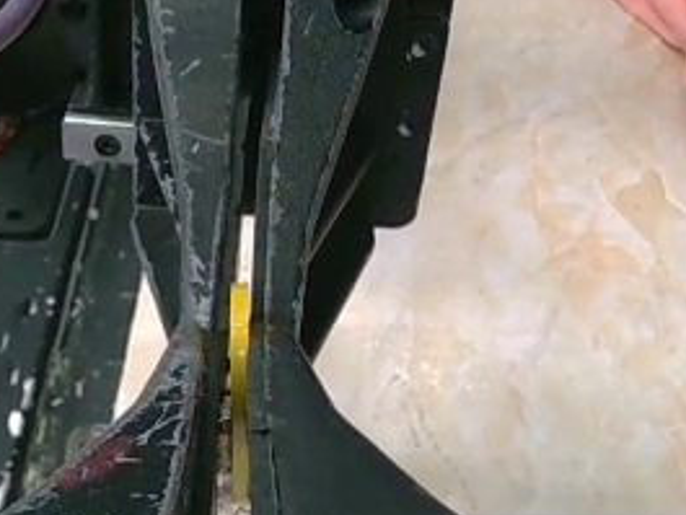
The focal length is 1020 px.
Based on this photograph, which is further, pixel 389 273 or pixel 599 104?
pixel 599 104

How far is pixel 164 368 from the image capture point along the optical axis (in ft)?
0.398

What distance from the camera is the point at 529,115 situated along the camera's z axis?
1.746 feet

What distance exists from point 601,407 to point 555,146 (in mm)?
141

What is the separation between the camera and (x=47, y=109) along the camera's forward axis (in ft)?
1.772

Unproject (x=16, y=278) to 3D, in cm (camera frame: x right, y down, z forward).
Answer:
(-16.3, 1.0, 49.9)

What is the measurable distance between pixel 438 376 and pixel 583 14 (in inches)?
9.22

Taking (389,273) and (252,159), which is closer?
(252,159)

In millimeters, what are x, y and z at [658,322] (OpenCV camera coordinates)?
(141, 28, 467)

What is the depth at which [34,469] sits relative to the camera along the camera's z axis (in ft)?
1.514

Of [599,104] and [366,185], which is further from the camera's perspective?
[599,104]

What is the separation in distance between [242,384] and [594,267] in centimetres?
38.5

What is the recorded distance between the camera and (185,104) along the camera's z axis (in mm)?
161

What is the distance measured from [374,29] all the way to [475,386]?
0.311 m

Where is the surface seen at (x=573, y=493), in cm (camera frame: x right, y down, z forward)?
(9.4, 9.6, 42.9)

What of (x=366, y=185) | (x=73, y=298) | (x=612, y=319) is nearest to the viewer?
(x=366, y=185)

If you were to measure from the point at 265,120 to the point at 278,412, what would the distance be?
7.1cm

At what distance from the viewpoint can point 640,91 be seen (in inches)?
21.07

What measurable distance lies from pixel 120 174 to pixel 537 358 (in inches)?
9.50

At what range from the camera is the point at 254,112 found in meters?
0.168

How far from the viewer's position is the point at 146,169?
0.209 meters

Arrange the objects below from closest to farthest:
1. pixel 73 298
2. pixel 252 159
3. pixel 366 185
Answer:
pixel 252 159
pixel 366 185
pixel 73 298

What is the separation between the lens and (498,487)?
43.2 centimetres
